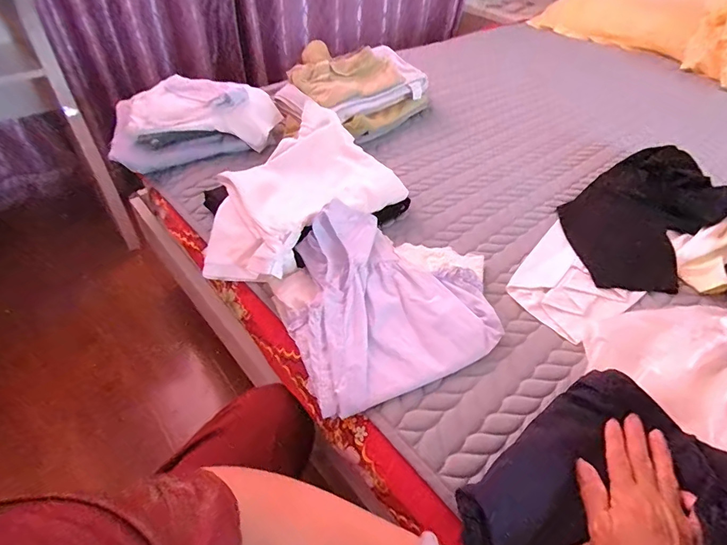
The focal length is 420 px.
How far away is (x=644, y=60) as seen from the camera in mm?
1391

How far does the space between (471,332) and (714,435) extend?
25.9 cm

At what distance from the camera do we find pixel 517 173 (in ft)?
2.726

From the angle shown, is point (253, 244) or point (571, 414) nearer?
point (571, 414)

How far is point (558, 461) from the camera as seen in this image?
0.405 m

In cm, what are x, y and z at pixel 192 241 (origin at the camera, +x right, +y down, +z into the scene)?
(-29.6, -5.4, 72.0)

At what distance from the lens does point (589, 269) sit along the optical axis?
63.4 centimetres

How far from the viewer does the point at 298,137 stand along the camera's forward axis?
31.65 inches

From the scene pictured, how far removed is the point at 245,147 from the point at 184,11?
86.6 centimetres

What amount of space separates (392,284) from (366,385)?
140 millimetres

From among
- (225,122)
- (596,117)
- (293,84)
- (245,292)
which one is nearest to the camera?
(245,292)

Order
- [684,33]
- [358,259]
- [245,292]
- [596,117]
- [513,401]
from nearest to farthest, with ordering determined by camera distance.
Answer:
1. [513,401]
2. [358,259]
3. [245,292]
4. [596,117]
5. [684,33]

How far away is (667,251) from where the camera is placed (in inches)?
25.92

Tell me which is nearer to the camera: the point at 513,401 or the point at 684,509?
the point at 684,509

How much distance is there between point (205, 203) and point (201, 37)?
1.108 metres

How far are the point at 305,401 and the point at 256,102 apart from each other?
635mm

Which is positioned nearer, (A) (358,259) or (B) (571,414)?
(B) (571,414)

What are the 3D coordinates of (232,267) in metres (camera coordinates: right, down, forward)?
(-0.196, -0.007, 0.620)

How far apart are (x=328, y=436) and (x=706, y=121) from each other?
1201mm

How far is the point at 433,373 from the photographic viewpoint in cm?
49.7

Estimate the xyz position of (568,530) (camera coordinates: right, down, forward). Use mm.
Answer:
(185, 233, 374)

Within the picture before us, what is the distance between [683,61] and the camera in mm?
1407

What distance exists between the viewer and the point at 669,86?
47.73 inches
